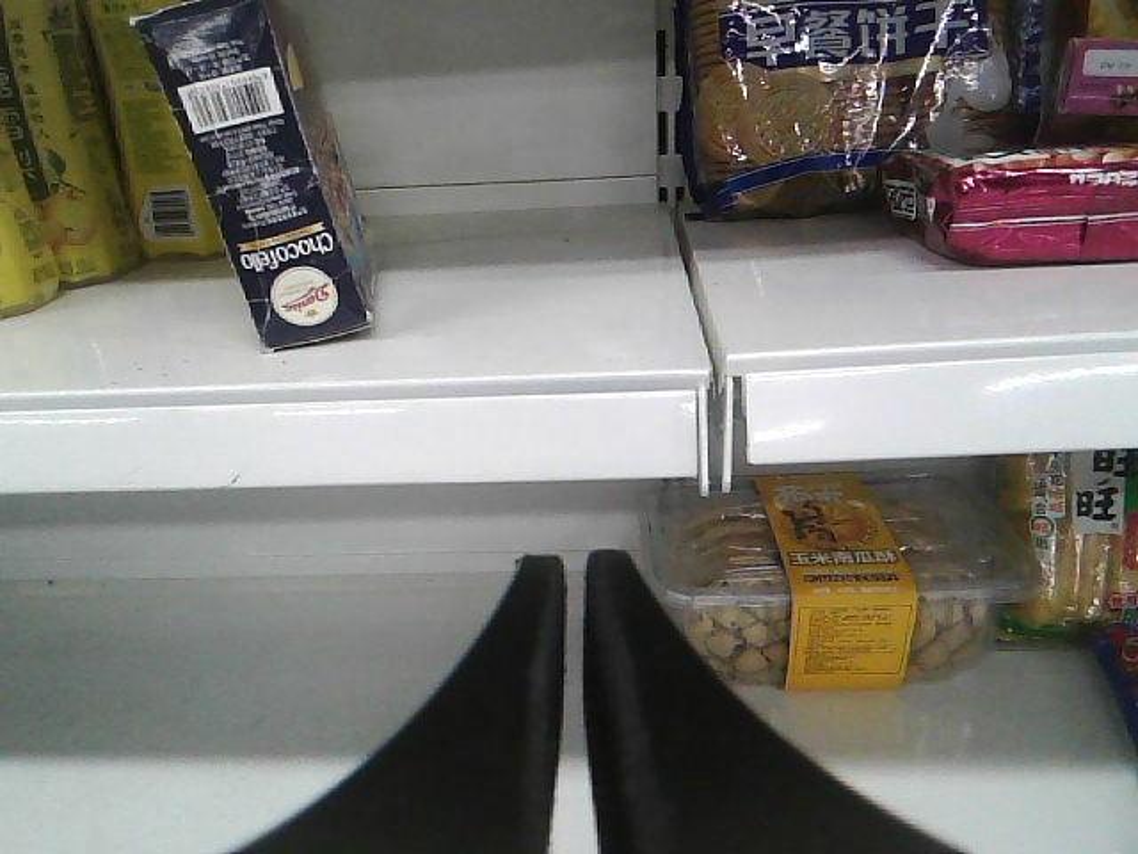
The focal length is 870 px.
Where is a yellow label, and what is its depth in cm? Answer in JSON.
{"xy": [836, 589], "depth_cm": 52.4}
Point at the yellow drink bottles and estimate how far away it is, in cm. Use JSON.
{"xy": [72, 161], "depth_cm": 44.5}
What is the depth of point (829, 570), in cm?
53.8
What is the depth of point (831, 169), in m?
0.49
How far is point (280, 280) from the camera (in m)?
0.32
